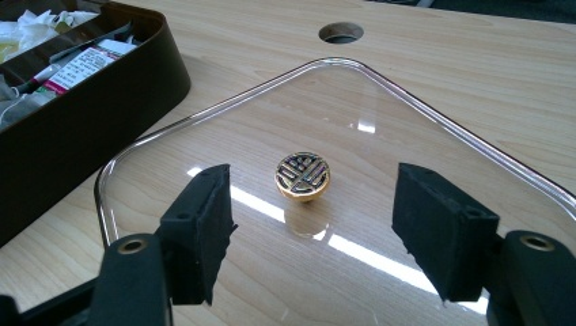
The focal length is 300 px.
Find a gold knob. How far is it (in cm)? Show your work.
Pixel: (303, 175)
Edges: (275, 177), (329, 177)
Span in the image = 329 - 275 = 54 px
Real span ≈ 3.2 cm
Distance = focal length · real span / span in the image = 300 · 3.2 / 54 = 17.8 cm
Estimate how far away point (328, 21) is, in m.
0.354
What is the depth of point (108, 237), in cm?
19.7
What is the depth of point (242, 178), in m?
0.217
